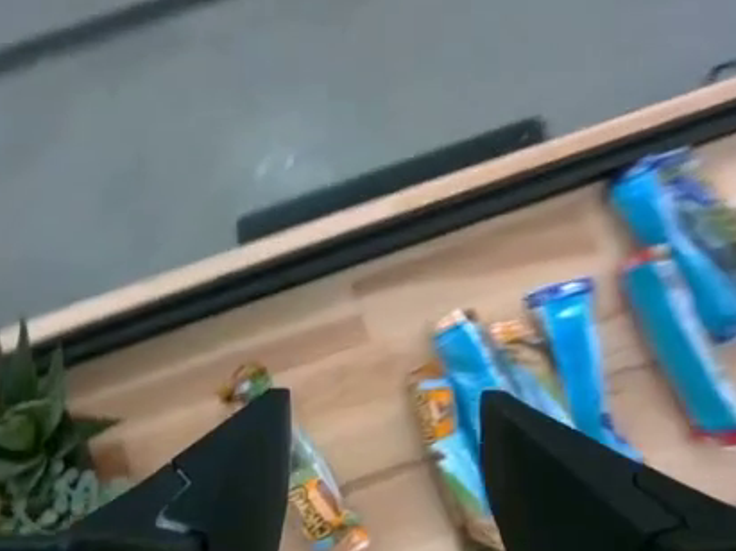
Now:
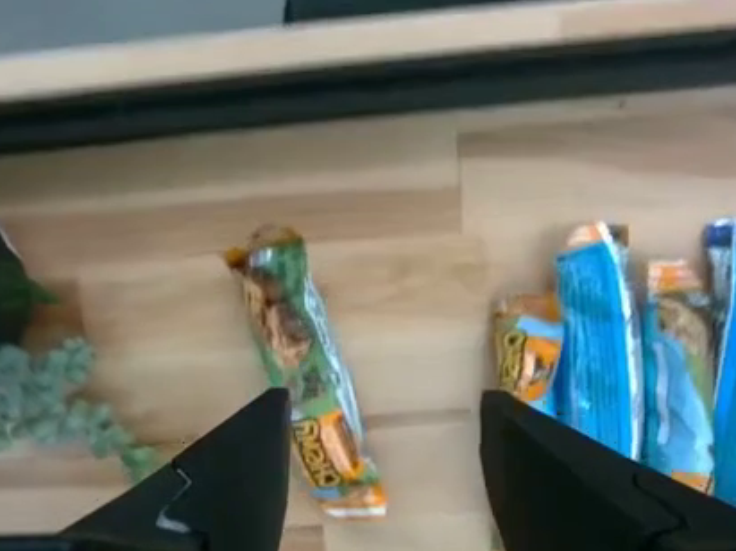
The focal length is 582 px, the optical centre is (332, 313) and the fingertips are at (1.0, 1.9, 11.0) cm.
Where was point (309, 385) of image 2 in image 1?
[293, 464]
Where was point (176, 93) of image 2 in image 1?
[172, 301]
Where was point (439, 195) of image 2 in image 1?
[350, 323]
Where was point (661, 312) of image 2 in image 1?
[510, 353]
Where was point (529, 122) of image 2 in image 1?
[393, 265]
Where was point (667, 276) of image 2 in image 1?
[506, 330]
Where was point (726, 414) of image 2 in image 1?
[577, 407]
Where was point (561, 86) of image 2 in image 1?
[404, 239]
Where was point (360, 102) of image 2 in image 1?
[287, 279]
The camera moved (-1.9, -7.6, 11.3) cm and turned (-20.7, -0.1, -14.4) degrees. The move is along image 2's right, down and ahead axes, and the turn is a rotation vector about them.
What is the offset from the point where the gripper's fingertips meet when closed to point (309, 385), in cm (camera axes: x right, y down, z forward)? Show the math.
In image 1: (293, 464)
Lens distortion: small
Corrected for the turn = (293, 464) rotated by (20.7, 0.1, 14.4) degrees = (286, 238)
Parallax in y = 238 − 385 = -147 px
Pixels from centre = 238 − 313 = -75 px
Depth = (focal length × move down − pixels from centre × move ahead) / parallax = (582 × (-7.6) − (-75) × 11.3) / (-147) = (-4423.2 − (-847.5)) / (-147) = -3575.7 / (-147) = 24.3 cm
Right of the camera = (x − centre x) × depth / focal length = (309 − 332) × 24.3 / 582 = -1.0 cm
Down from the camera = (y − centre y) × depth / focal length = (385 − 313) × 24.3 / 582 = 3.0 cm
Offset = (right, down, depth) − fingertips = (-1.0, 3.0, 24.3) − (1.0, 1.9, 11.0) = (-2.0, 1.1, 13.3) cm
Would the fingertips close on that exact spot? no
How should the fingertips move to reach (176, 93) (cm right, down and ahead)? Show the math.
In image 1: (172, 301)
Lens distortion: small
Corrected for the turn = (172, 301) rotated by (20.7, 0.1, 14.4) degrees = (196, 37)
Parallax in y = 37 − 93 = -56 px
Pixels from centre = 37 − 313 = -276 px
Depth = (focal length × move down − pixels from centre × move ahead) / parallax = (582 × (-7.6) − (-276) × 11.3) / (-56) = (-4423.2 − (-3118.8)) / (-56) = -1304.4 / (-56) = 23.3 cm
Right of the camera = (x − centre x) × depth / focal length = (176 − 332) × 23.3 / 582 = -6.2 cm
Down from the camera = (y − centre y) × depth / focal length = (93 − 313) × 23.3 / 582 = -8.8 cm
Offset = (right, down, depth) − fingertips = (-6.2, -8.8, 23.3) − (1.0, 1.9, 11.0) = (-7.2, -10.7, 12.3) cm
Would the fingertips close on that exact spot? no
